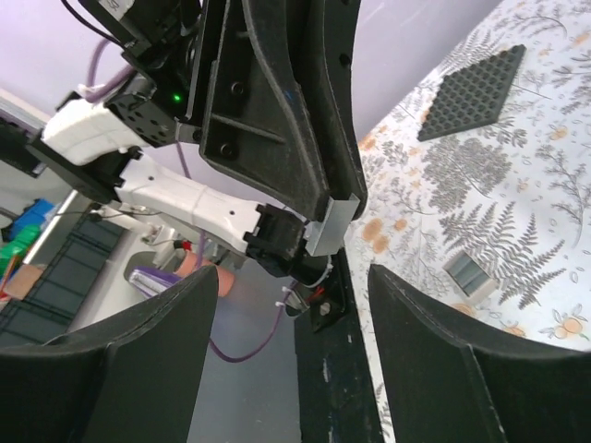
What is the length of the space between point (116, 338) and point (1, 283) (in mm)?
2665

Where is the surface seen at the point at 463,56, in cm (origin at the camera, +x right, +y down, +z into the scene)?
(27.8, -28.1, 59.8)

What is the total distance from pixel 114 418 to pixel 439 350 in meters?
0.07

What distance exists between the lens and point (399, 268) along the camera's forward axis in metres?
0.46

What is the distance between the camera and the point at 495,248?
365 mm

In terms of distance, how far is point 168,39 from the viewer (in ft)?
0.76

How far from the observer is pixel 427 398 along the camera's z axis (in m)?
0.08

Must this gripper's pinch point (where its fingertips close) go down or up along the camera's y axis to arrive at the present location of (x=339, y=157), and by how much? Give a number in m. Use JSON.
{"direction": "up", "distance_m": 0.047}

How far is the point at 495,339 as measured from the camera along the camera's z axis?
2.91 inches

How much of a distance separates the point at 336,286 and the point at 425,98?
36.2 cm

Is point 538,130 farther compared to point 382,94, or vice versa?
point 382,94

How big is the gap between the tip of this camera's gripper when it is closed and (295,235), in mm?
364

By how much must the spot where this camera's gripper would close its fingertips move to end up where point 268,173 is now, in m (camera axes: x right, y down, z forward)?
(-0.011, -0.042, 0.012)

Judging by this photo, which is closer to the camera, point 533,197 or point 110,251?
point 533,197

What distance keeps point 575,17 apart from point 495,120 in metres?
0.15

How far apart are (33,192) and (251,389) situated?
9.685ft

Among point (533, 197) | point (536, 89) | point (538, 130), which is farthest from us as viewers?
point (536, 89)

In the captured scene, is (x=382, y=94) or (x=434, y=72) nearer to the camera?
(x=434, y=72)

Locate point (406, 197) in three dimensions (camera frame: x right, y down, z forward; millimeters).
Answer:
(160, -41, 523)

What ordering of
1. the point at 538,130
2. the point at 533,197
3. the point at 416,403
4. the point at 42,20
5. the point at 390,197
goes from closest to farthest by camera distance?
1. the point at 416,403
2. the point at 533,197
3. the point at 538,130
4. the point at 390,197
5. the point at 42,20

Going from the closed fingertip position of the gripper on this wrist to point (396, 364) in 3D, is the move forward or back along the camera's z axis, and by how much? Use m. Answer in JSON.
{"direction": "back", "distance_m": 0.042}

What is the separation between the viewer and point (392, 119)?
2.216 ft

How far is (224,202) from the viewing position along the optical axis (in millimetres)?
506

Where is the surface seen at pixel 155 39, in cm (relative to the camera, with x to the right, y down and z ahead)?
(-8.9, -11.8, 22.7)

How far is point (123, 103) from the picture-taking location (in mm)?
298

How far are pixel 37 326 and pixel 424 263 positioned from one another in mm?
2351

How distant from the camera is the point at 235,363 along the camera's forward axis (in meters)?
0.67
